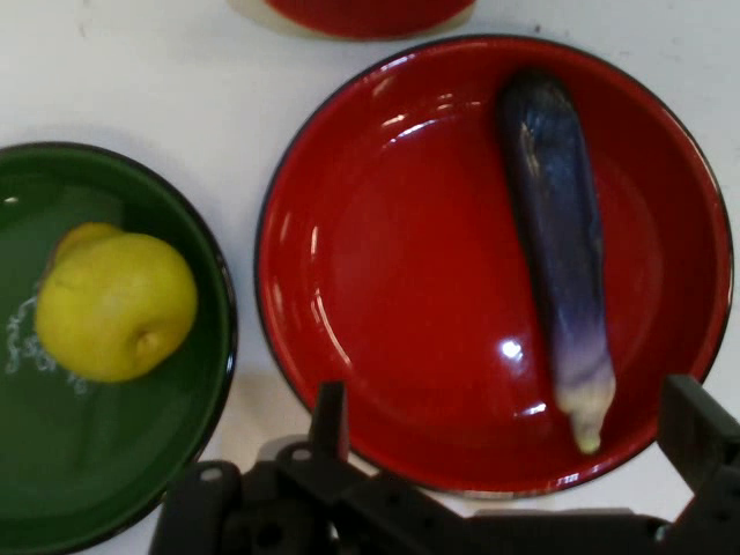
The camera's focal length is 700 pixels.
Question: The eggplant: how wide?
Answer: Approximately 39 mm.

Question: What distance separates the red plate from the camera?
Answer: Approximately 396 mm.

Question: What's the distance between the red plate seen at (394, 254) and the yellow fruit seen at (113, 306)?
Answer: Approximately 151 mm.

